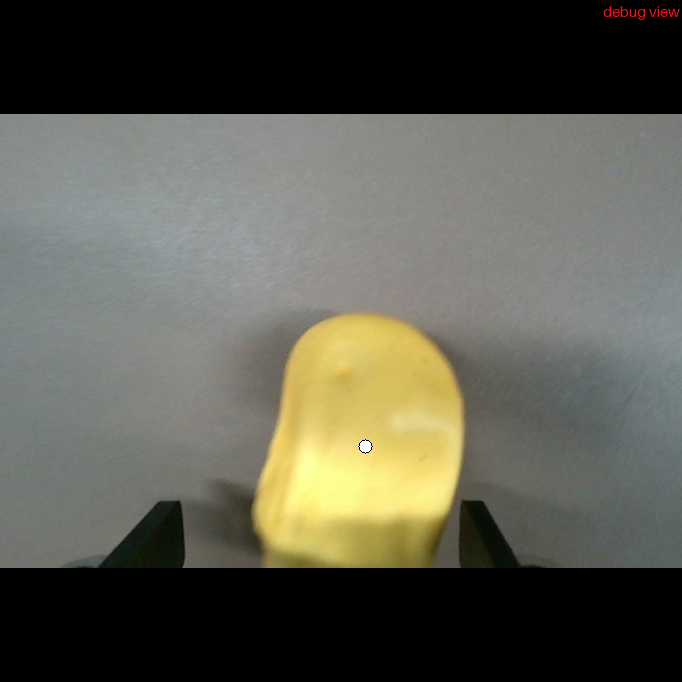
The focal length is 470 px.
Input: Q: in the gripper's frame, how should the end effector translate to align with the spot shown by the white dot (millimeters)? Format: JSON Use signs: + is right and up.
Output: {"right_mm": 14, "up_mm": 41}
